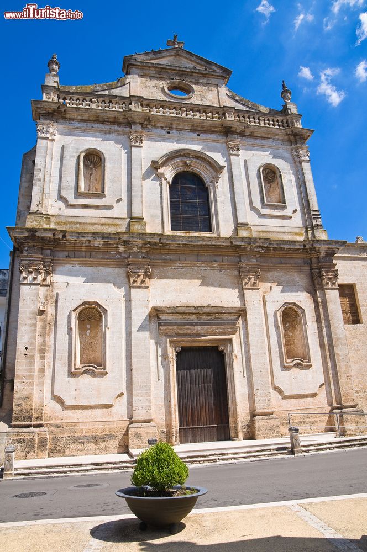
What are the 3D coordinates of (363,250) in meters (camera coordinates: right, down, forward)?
(7.65, -1.07, 17.89)

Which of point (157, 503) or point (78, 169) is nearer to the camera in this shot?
point (157, 503)

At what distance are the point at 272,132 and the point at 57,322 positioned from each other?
39.2 feet

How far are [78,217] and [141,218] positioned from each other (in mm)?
2246

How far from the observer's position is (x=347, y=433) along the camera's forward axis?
1423 centimetres

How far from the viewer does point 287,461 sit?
10797 mm

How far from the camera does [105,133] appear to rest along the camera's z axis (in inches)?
647

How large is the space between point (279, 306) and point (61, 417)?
8.42 meters

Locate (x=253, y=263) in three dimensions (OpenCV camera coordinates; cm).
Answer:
(259, -48, 1559)

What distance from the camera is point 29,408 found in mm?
12336

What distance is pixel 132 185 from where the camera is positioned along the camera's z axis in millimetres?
15766

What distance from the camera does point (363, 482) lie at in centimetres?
761

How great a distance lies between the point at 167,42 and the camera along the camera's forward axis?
1916cm

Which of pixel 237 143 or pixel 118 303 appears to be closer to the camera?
pixel 118 303

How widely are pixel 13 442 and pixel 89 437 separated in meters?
2.12

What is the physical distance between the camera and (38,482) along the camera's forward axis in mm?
9625

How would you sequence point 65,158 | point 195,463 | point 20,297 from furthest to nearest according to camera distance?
1. point 65,158
2. point 20,297
3. point 195,463

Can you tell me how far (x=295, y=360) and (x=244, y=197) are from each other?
6630 mm

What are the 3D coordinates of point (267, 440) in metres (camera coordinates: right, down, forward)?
(2.66, 5.23, 13.38)

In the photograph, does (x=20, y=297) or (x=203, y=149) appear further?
(x=203, y=149)

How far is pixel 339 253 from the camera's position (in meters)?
17.6

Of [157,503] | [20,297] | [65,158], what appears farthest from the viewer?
[65,158]

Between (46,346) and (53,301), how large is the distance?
1467 millimetres
